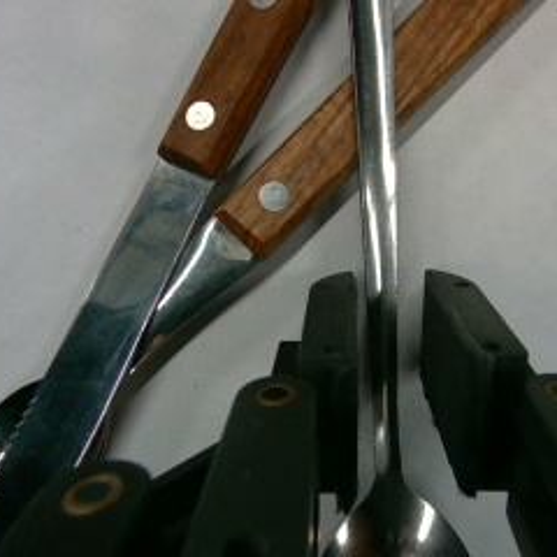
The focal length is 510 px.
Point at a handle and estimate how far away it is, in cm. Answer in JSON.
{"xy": [261, 29], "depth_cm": 9.8}
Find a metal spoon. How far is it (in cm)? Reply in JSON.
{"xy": [393, 525], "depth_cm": 8.3}
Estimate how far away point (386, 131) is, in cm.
9.7
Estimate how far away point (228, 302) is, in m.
0.108
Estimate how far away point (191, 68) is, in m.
0.109
